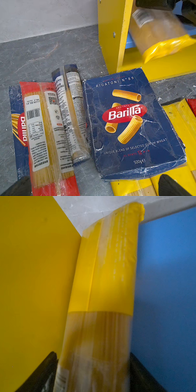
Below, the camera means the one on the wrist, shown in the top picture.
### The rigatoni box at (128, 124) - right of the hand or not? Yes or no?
Yes

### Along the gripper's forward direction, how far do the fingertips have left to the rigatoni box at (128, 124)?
5.7 in

